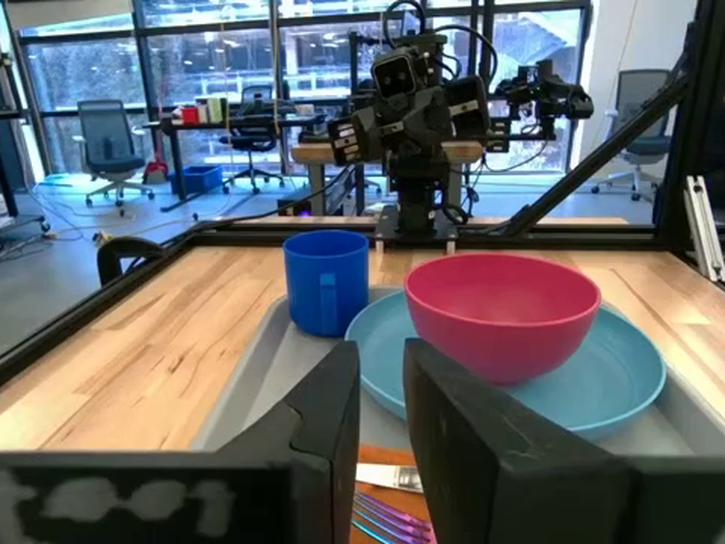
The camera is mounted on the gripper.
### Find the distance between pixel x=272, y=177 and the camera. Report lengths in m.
4.804 metres.

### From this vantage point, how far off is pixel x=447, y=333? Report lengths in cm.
34.4 centimetres.

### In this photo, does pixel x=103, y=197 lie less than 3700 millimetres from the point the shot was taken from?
No.

